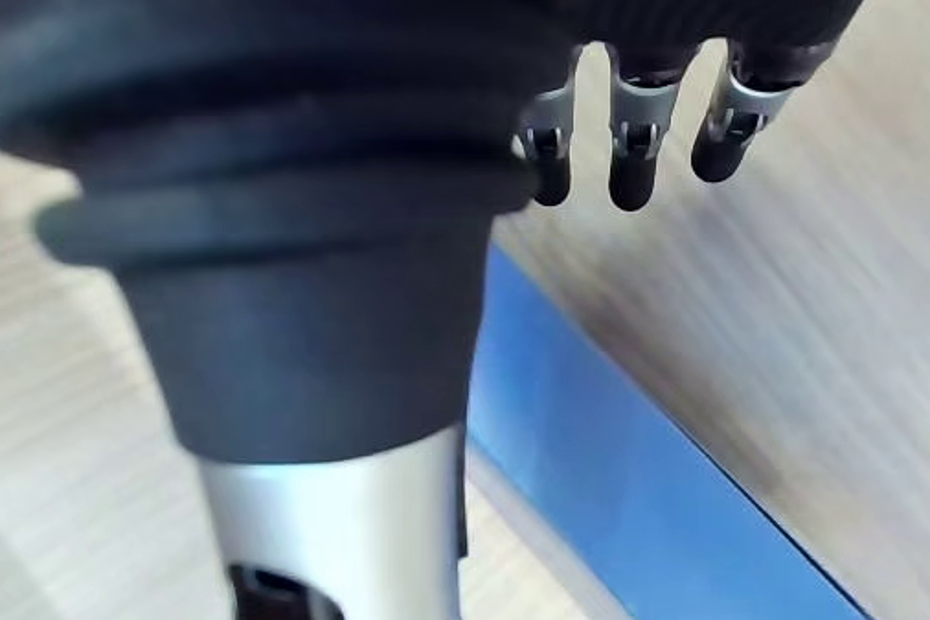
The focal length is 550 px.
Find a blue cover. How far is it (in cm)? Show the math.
Position in the image: (611, 442)
Opposite edges: (592, 571), (710, 460)
Span in the image = √((710 - 592)² + (571 - 460)²) = 162 px
Actual span ≈ 3.8 cm
Distance from the camera = focal length · actual span / span in the image = 550 · 3.8 / 162 = 12.9 cm
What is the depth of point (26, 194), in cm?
32.3
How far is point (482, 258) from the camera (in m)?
0.062
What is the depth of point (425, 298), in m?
0.056
